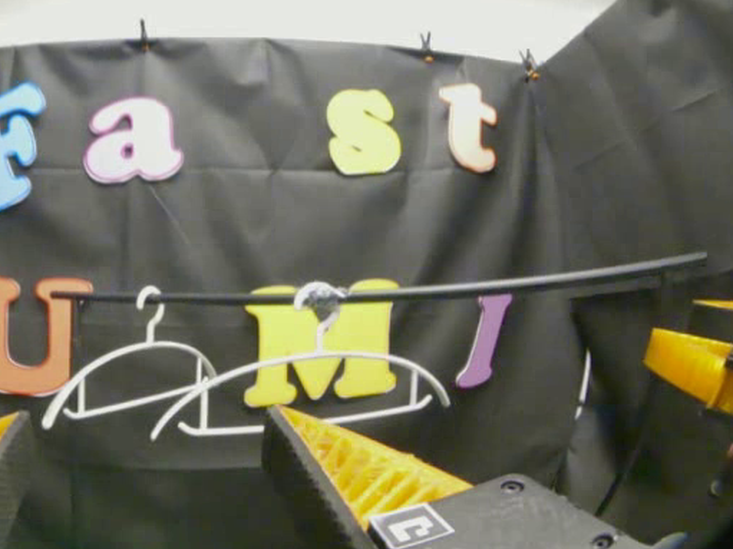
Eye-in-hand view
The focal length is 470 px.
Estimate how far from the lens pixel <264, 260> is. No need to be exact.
Roughly 81 centimetres.
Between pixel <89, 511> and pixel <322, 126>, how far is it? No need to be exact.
About 98 centimetres, straight-line.
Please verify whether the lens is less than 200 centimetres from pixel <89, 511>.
Yes
